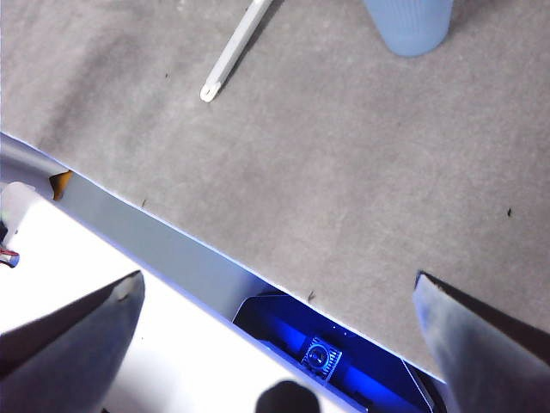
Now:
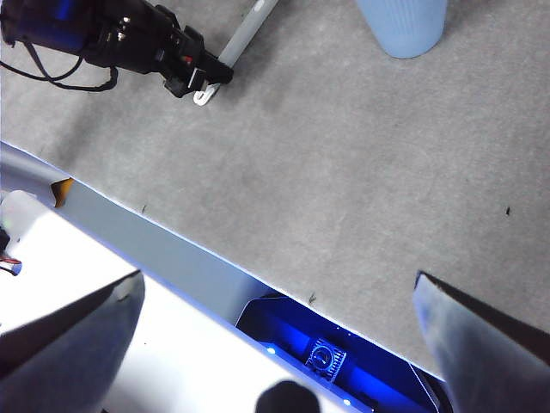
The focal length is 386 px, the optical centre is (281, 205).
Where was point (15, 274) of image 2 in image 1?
[12, 266]
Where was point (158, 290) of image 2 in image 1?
[157, 285]
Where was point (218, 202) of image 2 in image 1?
[219, 198]
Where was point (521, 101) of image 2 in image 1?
[525, 103]
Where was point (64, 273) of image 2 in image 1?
[62, 265]
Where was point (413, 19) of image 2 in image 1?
[419, 17]
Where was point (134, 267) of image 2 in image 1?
[133, 261]
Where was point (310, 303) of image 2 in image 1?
[309, 301]
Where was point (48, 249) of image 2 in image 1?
[47, 242]
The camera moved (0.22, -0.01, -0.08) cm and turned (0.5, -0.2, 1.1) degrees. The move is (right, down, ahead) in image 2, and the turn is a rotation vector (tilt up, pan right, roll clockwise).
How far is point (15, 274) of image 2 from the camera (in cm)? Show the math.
In image 1: (12, 266)
Lens distortion: small
Corrected for the turn = (12, 266) rotated by (-0.5, 0.2, -1.1) degrees = (15, 274)
Shift in x = 15 - 15 = 0 px, too small to triangulate
Depth by eye ≈ 46.5 cm
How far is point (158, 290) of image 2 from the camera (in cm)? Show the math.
In image 1: (157, 285)
Lens distortion: small
Corrected for the turn = (157, 285) rotated by (-0.5, 0.2, -1.1) degrees = (160, 291)
Shift in x = 160 - 158 = 2 px, too small to triangulate
Depth by eye ≈ 38.1 cm
